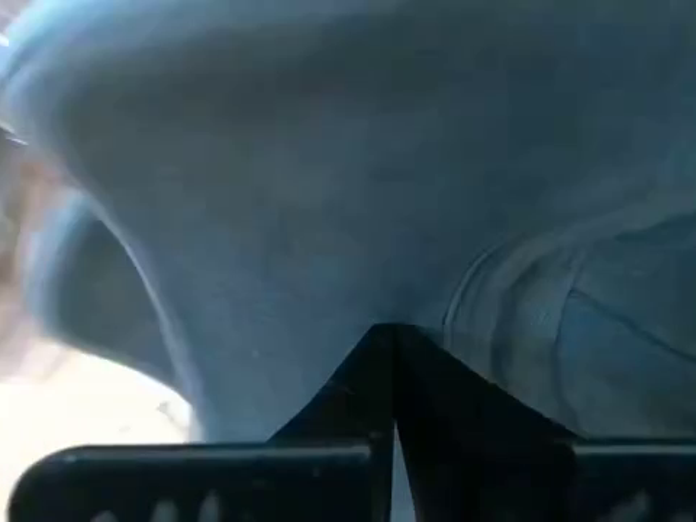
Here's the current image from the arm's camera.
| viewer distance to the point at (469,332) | 0.112 meters. |
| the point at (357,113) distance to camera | 0.101 meters. |
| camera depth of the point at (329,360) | 0.115 meters. |
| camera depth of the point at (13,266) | 0.194 meters. |
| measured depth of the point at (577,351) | 0.111 meters. |
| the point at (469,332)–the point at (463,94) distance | 0.054 meters. |
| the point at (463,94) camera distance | 0.097 meters. |
